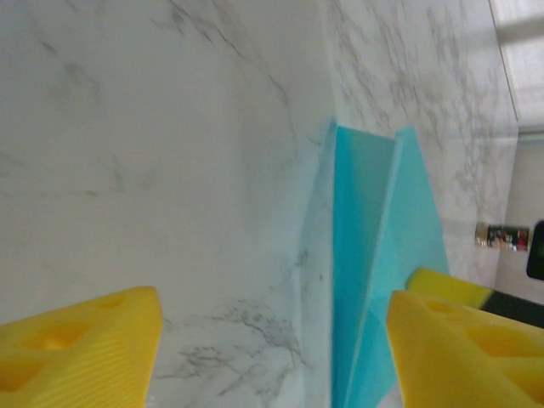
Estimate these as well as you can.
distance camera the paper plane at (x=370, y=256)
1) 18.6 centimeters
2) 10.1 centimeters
1
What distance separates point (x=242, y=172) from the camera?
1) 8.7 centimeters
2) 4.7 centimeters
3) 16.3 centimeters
3
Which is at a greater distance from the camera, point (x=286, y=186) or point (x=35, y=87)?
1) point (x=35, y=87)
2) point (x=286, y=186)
2
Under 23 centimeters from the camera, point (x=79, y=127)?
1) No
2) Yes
2
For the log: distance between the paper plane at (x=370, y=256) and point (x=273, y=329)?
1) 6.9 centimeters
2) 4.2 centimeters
1
